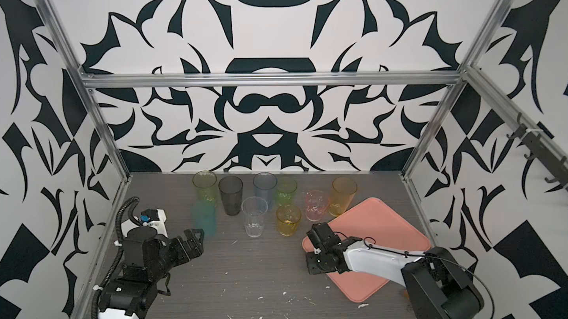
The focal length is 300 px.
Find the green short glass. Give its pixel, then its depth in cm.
(285, 187), 107.4 cm
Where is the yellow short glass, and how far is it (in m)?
(287, 216), 1.046 m
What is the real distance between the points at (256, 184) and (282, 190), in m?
0.112
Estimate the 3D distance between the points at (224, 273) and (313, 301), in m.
0.291
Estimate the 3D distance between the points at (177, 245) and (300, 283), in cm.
44.5
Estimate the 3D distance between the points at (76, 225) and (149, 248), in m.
0.535
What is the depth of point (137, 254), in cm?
55.9
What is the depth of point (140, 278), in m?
0.576
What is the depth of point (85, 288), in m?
0.975
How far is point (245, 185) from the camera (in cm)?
101.8
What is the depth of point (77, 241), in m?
0.963
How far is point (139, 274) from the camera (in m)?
0.571
